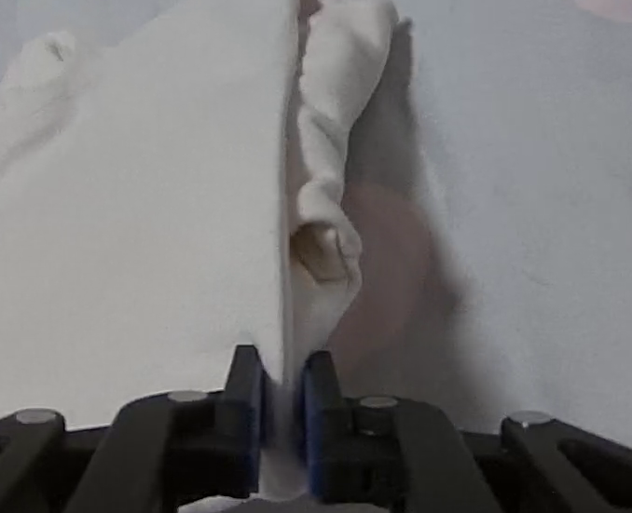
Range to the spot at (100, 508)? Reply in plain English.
The spot at (100, 508) lies at roughly 6.8 centimeters from the camera.

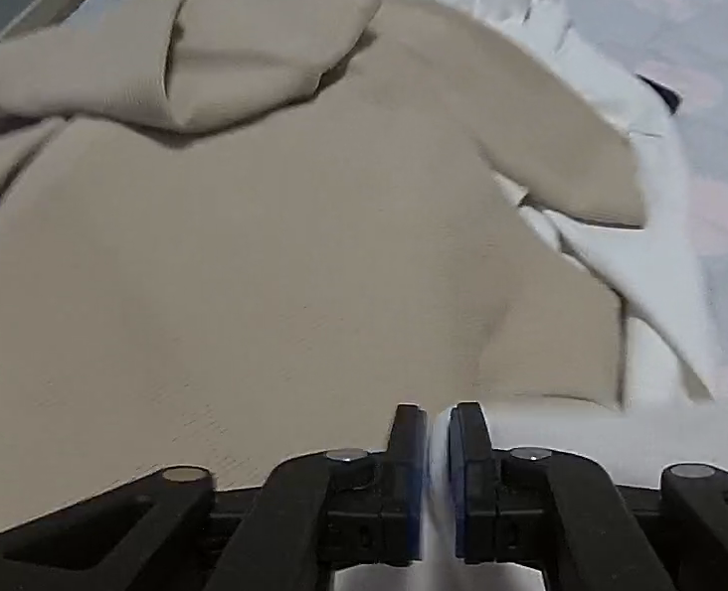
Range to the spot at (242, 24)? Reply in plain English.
The spot at (242, 24) lies at roughly 26.9 centimeters from the camera.

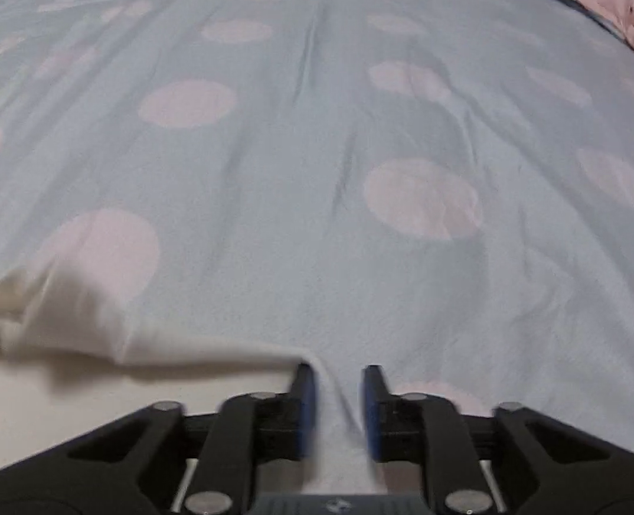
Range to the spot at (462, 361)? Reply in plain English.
The spot at (462, 361) lies at roughly 16.7 centimeters from the camera.

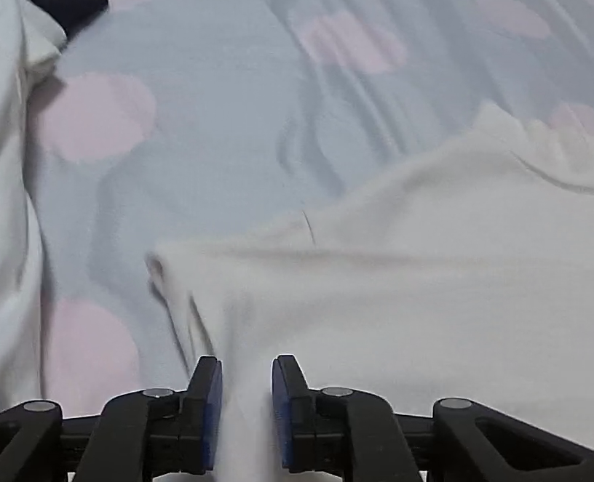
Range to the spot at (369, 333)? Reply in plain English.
The spot at (369, 333) lies at roughly 19.2 centimeters from the camera.

